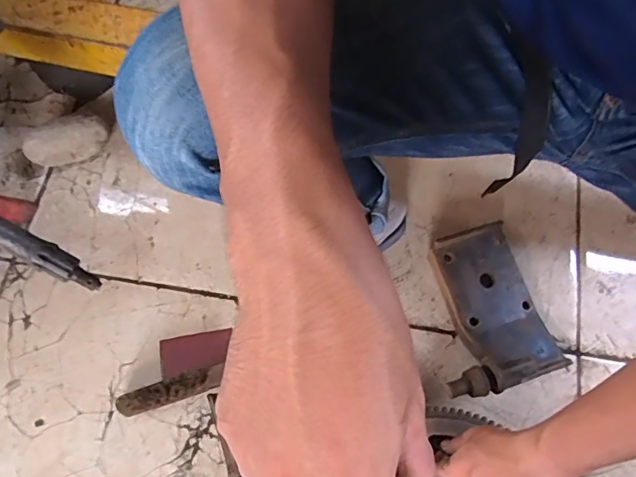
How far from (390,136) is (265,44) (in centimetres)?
17.8

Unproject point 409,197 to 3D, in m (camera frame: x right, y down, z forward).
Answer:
(0.133, -0.060, 0.698)

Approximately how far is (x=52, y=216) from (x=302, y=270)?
2.309ft

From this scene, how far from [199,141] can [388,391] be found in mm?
175

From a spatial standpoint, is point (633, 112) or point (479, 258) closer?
point (633, 112)

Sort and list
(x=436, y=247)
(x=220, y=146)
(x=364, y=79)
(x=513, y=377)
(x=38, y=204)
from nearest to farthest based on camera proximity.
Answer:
(x=220, y=146) < (x=364, y=79) < (x=513, y=377) < (x=436, y=247) < (x=38, y=204)

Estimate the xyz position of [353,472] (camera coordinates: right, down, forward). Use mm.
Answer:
(11, 74, 152)

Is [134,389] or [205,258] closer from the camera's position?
[134,389]

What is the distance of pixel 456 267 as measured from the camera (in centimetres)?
64.6

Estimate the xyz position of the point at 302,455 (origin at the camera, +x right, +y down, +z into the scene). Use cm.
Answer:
(-0.5, 7.0, 15.6)

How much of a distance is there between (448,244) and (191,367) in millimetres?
376

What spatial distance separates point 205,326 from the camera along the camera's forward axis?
67.0 centimetres

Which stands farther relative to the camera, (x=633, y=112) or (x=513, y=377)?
(x=513, y=377)

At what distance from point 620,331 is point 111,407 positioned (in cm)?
66.6

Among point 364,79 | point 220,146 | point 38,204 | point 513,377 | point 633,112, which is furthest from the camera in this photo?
point 38,204

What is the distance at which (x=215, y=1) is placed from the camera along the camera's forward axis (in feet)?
0.68

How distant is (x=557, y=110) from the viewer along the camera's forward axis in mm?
412

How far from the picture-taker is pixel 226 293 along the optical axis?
68.4 cm

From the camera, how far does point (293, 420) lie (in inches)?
6.22

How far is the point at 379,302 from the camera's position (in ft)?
0.54

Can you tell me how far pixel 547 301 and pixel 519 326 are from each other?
0.196 feet

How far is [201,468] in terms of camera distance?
1.993 ft

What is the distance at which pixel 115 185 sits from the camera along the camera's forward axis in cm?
75.6
